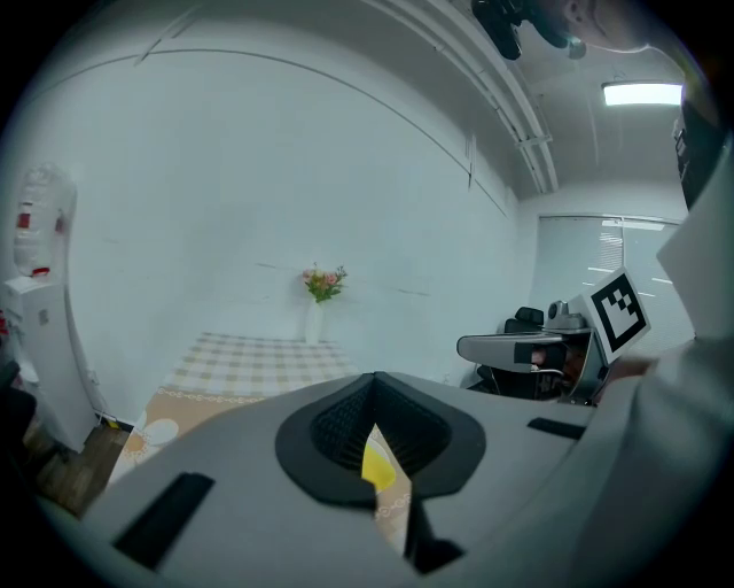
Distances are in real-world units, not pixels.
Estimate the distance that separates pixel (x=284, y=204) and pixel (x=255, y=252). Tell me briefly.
The distance from pixel (x=284, y=204) to pixel (x=255, y=252) is 23.2 cm.
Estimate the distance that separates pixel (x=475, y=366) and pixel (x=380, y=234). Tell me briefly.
The distance from pixel (x=475, y=366) to pixel (x=380, y=234) is 191.4 cm.
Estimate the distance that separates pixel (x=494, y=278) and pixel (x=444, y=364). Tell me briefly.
The distance from pixel (x=494, y=278) to pixel (x=444, y=364) is 108.4 cm.
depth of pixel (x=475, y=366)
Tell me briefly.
The distance from the camera to pixel (x=475, y=366) is 177.4 cm.
